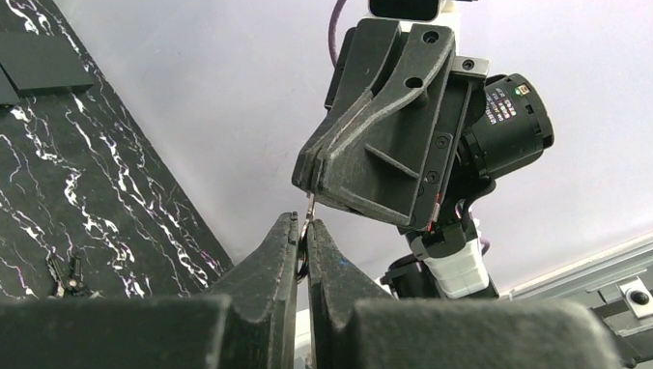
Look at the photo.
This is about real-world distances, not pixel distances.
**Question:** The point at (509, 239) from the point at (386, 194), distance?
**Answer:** 674 millimeters

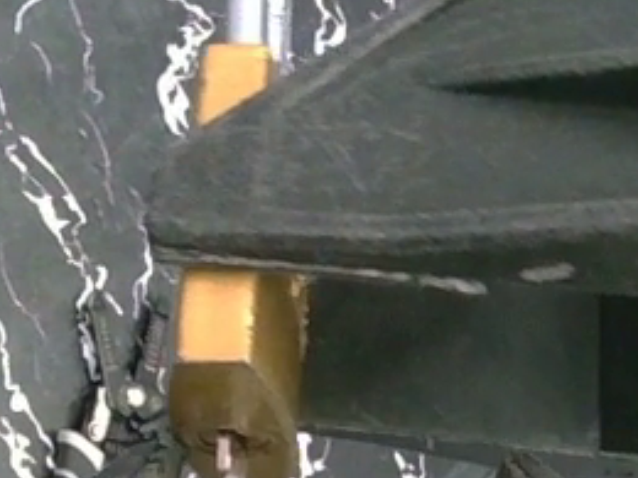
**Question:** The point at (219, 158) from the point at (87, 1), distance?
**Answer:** 379 millimeters

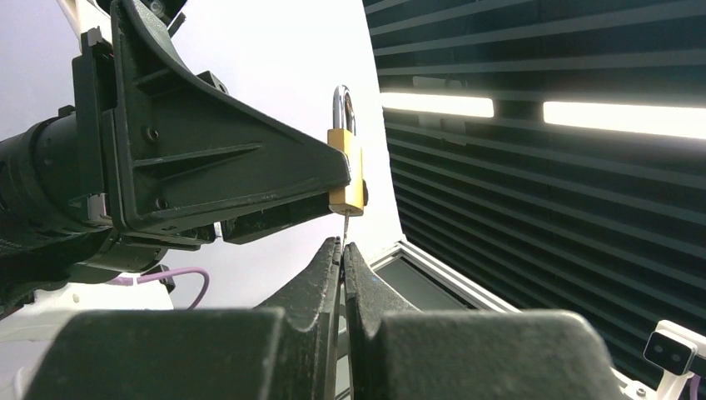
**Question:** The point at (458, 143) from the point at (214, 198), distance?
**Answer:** 2985 millimeters

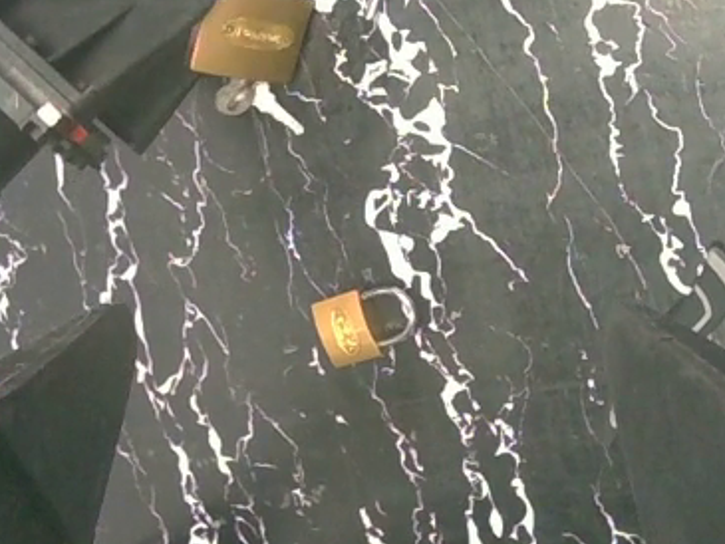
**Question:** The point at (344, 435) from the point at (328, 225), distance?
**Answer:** 119 millimeters

